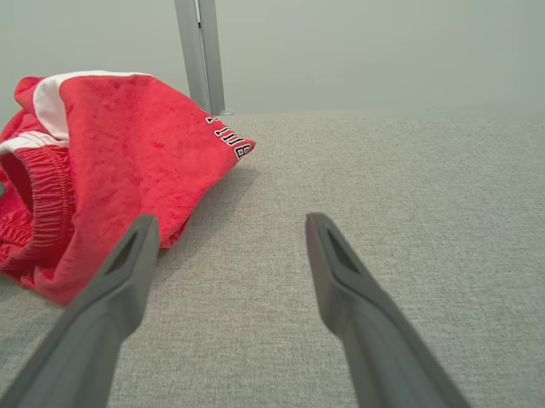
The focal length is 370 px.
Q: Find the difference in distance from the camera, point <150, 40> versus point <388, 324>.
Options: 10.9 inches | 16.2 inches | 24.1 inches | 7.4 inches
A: 24.1 inches
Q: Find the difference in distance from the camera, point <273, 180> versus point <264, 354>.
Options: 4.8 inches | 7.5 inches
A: 4.8 inches
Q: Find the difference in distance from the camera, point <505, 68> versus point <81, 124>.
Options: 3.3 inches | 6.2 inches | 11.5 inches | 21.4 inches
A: 21.4 inches
